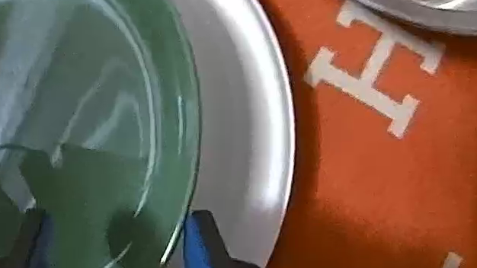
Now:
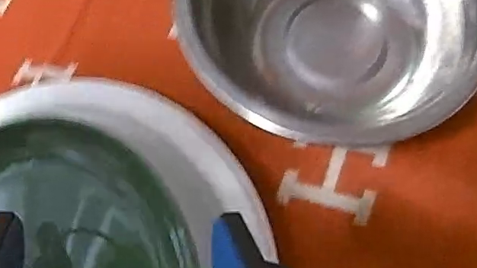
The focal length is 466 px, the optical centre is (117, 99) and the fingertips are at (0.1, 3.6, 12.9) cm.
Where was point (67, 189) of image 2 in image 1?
[62, 13]
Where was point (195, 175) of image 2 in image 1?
[218, 27]
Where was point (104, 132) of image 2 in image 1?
out of view
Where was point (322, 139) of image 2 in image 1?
[375, 8]
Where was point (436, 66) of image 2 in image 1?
out of view
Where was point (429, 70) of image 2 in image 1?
out of view
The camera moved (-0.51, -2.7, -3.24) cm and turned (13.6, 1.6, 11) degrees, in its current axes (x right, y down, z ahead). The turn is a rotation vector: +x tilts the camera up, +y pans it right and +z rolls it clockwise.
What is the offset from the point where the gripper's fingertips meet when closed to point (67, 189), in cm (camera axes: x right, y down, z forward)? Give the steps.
Match in image 1: (62, 13)
Lens distortion: small
Without the rotation = (62, 13) rotated by (-13.6, -1.6, -11) degrees = (45, 137)
Shift in y = 137 - 189 = -52 px
Pixels from centre = 137 - 99 = 38 px
Depth = (focal length * move down - pixels from centre * move ahead) / shift = (466 * (-2.7) - 38 * (-3.24)) / (-52) = (-1258.2 - (-123.12)) / (-52) = -1135.08 / (-52) = 21.8 cm
Right of the camera = (x - centre x) * depth / focal length = (67 - 117) * 21.8 / 466 = -2.3 cm
Down from the camera = (y - centre y) * depth / focal length = (189 - 99) * 21.8 / 466 = 4.2 cm
Offset = (right, down, depth) - fingertips = (-2.3, 4.2, 21.8) - (0.1, 3.6, 12.9) = (-2.4, 0.6, 8.9) cm
Between the fingers? no
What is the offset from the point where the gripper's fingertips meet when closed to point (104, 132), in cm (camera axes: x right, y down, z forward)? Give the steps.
Match in image 1: out of view, so can't triangulate
Depth ~ 19.8 cm
Right of the camera = (x - centre x) * depth / focal length = (104 - 117) * 19.8 / 466 = -0.6 cm
Down from the camera = (y - centre y) * depth / focal length = (132 - 99) * 19.8 / 466 = 1.4 cm
Offset = (right, down, depth) - fingertips = (-0.6, 1.4, 19.8) - (0.1, 3.6, 12.9) = (-0.7, -2.2, 6.9) cm
Between the fingers? no
